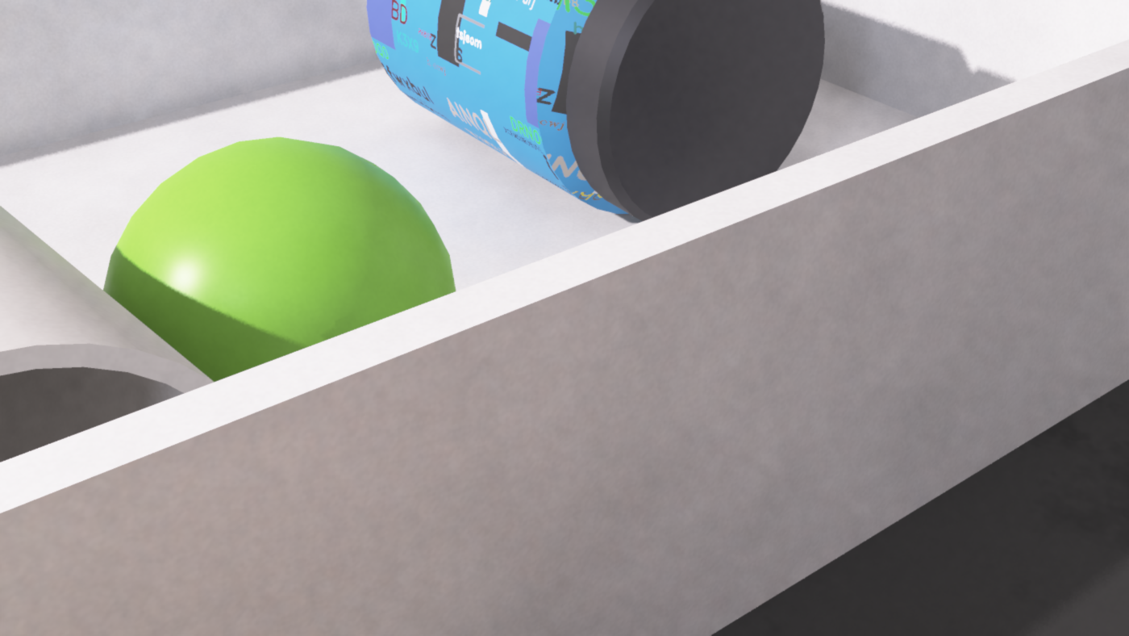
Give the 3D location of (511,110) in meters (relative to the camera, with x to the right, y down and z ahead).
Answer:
(-0.012, -0.048, 0.291)

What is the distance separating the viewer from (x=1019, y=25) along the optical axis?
0.329 metres

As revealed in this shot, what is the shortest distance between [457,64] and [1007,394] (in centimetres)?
15.1

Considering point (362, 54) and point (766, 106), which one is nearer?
point (766, 106)

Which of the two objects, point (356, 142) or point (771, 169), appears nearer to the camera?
point (771, 169)

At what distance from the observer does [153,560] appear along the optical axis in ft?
0.416

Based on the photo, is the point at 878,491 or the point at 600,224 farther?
the point at 600,224

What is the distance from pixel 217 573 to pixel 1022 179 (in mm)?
137

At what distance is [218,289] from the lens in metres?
0.191

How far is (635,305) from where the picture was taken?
15.5cm

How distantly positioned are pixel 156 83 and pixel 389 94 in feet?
0.226

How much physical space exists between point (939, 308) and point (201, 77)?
0.256 m

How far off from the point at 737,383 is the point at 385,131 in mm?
212

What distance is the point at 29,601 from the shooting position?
0.393ft

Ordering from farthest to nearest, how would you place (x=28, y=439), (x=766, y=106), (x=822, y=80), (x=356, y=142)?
(x=822, y=80) > (x=356, y=142) > (x=766, y=106) > (x=28, y=439)

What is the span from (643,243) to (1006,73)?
220mm

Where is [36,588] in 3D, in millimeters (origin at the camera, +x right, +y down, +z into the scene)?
(-51, 26, 120)

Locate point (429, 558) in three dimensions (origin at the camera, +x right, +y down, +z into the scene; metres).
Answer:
(-0.016, 0.029, 0.152)

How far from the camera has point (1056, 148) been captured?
0.659ft

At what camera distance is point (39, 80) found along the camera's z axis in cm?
34.9

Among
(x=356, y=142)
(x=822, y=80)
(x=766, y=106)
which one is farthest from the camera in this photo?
(x=822, y=80)

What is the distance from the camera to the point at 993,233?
0.200 meters

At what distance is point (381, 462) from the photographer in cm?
14.0
